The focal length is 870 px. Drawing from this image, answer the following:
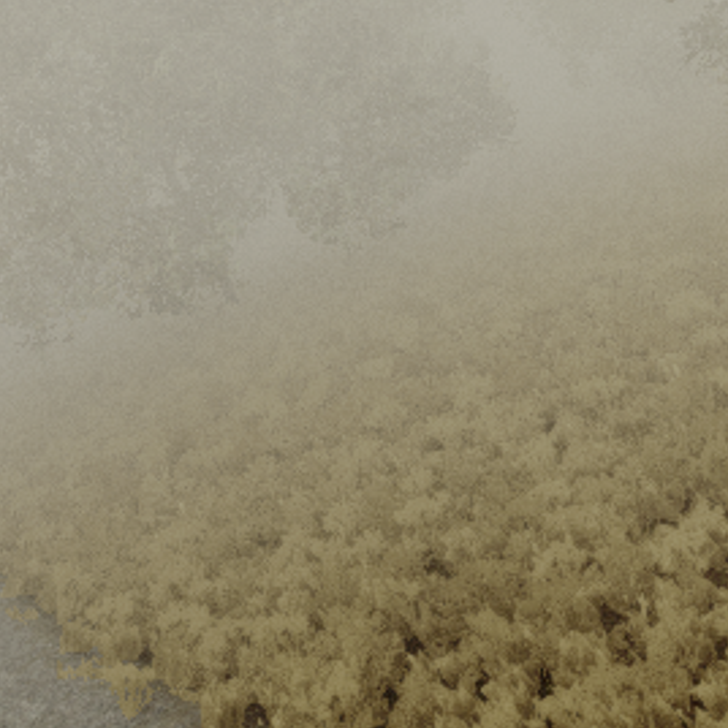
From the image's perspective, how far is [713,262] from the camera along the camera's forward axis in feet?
44.0

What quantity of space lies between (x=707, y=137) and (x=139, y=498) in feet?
62.1

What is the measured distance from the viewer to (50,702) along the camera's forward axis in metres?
8.74

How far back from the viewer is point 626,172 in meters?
24.9

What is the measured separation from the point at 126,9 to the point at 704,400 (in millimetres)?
23373

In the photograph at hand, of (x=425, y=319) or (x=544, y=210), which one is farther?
(x=544, y=210)

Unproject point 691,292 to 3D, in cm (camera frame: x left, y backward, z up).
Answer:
(-490, -1266, 112)

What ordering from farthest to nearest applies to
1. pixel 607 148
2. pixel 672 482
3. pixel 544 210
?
pixel 607 148, pixel 544 210, pixel 672 482

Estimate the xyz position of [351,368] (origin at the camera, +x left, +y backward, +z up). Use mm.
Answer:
(192, -16750, 3)

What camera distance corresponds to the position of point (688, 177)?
1948 cm

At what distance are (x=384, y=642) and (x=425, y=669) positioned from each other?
42cm

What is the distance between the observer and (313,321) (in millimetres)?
22010

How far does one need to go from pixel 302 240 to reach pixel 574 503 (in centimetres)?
3460

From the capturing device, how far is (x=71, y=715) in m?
8.33

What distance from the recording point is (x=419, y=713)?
684cm

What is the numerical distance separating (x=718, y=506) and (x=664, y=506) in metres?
0.75

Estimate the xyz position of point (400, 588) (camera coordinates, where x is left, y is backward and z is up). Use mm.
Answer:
(-352, -7997, -1956)

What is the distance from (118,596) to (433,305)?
9.86 metres

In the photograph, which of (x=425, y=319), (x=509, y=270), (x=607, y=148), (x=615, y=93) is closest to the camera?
(x=425, y=319)

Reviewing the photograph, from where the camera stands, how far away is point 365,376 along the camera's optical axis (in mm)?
15688

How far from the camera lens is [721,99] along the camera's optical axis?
30.7 m

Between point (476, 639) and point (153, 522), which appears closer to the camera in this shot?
point (476, 639)

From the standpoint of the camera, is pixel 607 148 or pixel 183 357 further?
pixel 607 148
